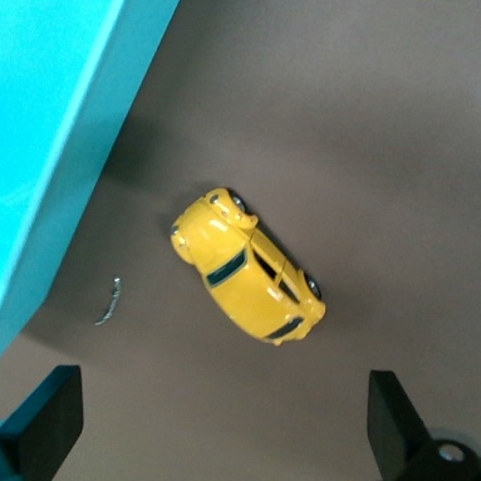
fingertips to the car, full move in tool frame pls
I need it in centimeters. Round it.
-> right: 1 centimetre, up: 1 centimetre and forward: 11 centimetres
